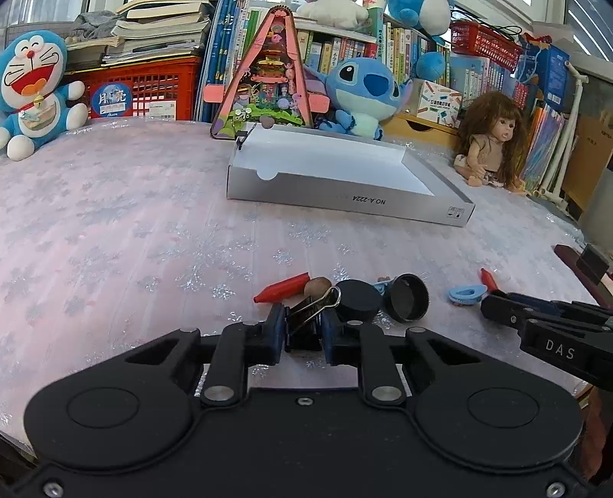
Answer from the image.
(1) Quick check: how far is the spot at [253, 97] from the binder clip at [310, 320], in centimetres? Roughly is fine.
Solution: 43 centimetres
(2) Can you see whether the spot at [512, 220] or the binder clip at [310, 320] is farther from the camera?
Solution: the spot at [512, 220]
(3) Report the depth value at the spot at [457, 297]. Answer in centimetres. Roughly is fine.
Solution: 21 centimetres
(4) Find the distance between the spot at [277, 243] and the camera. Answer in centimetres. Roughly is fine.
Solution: 24 centimetres
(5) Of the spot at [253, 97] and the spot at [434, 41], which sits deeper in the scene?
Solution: the spot at [434, 41]
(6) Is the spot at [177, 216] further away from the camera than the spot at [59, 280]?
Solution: yep
